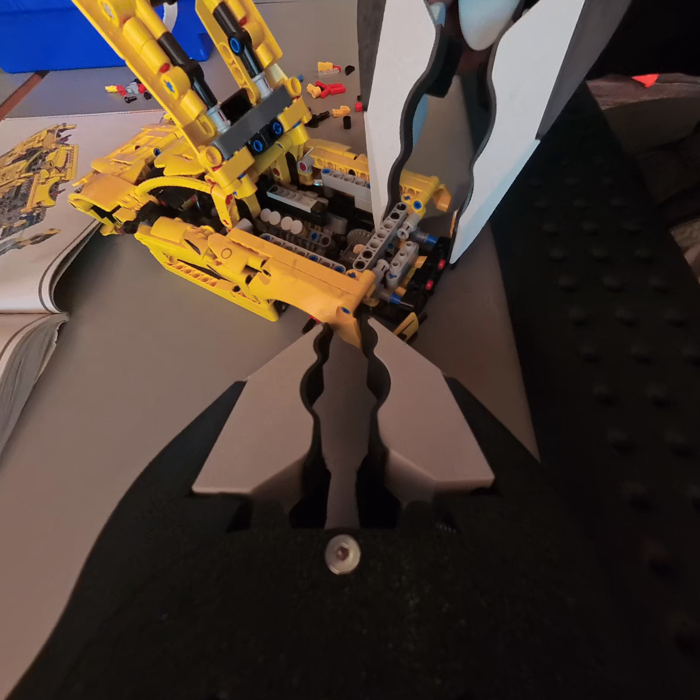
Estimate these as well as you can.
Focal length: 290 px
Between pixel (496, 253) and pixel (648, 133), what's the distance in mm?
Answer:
202 millimetres
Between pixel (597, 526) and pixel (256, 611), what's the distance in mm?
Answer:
143 millimetres
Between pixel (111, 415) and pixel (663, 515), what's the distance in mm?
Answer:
272 millimetres
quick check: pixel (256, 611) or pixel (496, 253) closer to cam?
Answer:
Pixel (256, 611)
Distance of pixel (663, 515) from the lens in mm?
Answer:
119 millimetres
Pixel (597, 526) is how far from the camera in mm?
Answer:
121 millimetres
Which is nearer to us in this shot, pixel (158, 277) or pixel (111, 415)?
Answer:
Pixel (111, 415)
